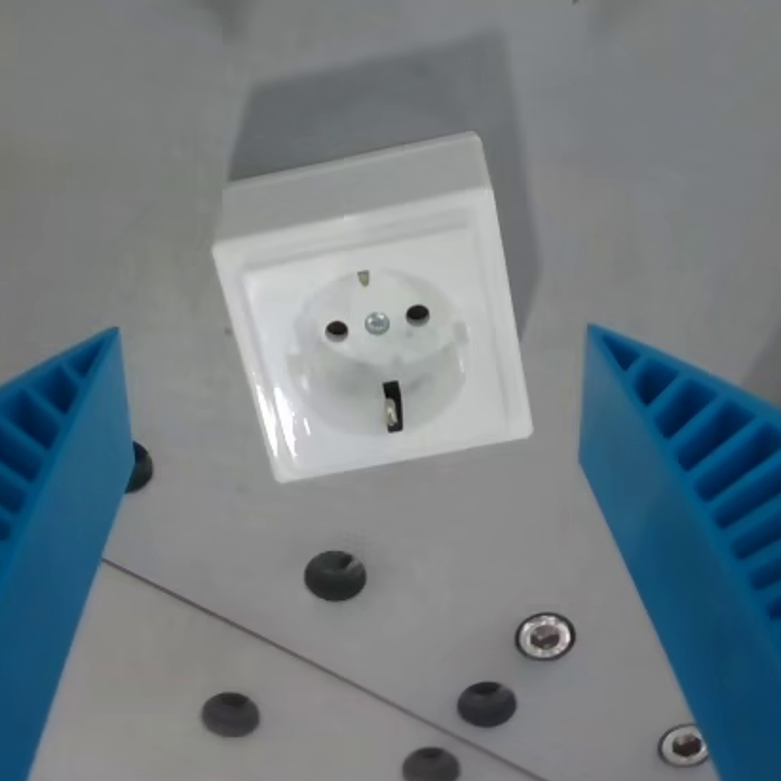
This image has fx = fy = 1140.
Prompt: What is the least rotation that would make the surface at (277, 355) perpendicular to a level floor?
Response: 74 deg

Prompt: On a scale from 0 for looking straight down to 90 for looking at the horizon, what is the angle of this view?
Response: 26 deg

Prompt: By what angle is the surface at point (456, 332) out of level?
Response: 37 deg

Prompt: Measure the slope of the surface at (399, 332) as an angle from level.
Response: 20 deg

